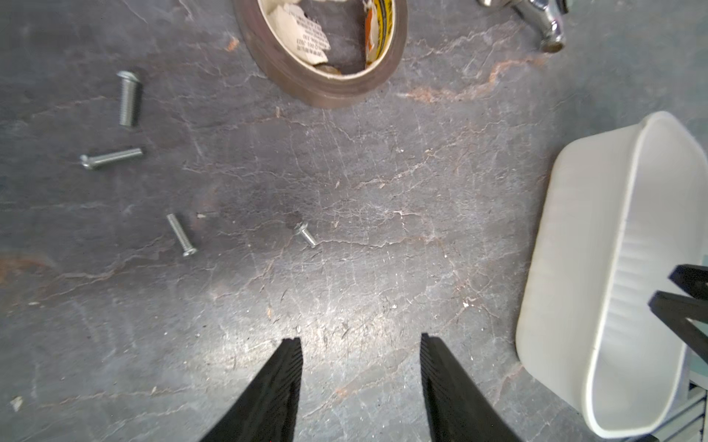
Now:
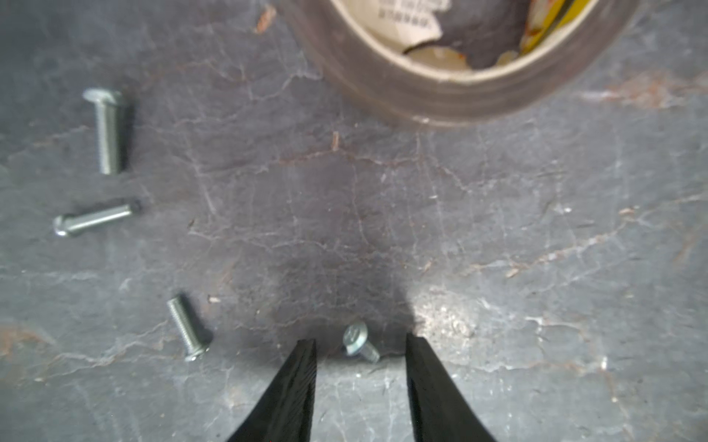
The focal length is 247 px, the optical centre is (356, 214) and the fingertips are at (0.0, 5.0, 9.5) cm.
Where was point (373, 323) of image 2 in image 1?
[310, 223]
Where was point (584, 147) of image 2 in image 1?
[403, 119]
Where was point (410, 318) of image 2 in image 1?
[332, 217]
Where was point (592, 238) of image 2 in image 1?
[416, 165]
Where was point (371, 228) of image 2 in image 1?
[303, 162]
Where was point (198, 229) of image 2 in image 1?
[189, 166]
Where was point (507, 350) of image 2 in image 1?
[387, 232]
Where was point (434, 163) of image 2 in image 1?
[333, 125]
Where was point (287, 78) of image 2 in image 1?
[247, 76]
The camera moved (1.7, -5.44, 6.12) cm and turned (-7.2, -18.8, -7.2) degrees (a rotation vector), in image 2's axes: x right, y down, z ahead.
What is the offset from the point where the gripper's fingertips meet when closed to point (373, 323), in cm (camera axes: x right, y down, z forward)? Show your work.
Same point in image 1: (310, 223)
Lens distortion: small
With the camera's turn undone = (310, 223) rotated by (7.2, 18.8, 7.2) degrees = (393, 191)
Disparity in y = 191 - 323 = -132 px
Pixels from centre = 191 - 214 = -23 px
Depth = (focal length * move down - pixels from centre * move ahead) / disparity = (247 * (-5.44) - (-23) * 6.12) / (-132) = (-1343.68 - (-140.76)) / (-132) = -1202.92 / (-132) = 9.1 cm
Right of the camera ≈ 0.6 cm
Down from the camera ≈ 3.8 cm
From the fingertips = (right, down, depth) - fingertips = (0.6, 3.8, 9.1) - (0.0, 5.0, 9.5) = (0.6, -1.2, -0.4) cm
Between the fingers? maybe
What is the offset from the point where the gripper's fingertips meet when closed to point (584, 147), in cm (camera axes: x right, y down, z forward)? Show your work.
Same point in image 1: (403, 119)
Lens distortion: small, but non-square pixels can throw off triangulation
Depth ≈ 8.5 cm
Right of the camera = (x - centre x) * depth / focal length = (584 - 356) * 8.5 / 247 = 7.8 cm
Down from the camera = (y - centre y) * depth / focal length = (147 - 214) * 8.5 / 247 = -2.3 cm
From the fingertips = (right, down, depth) - fingertips = (7.8, -2.3, 8.5) - (0.0, 5.0, 9.5) = (7.8, -7.3, -1.0) cm
Between the fingers? no
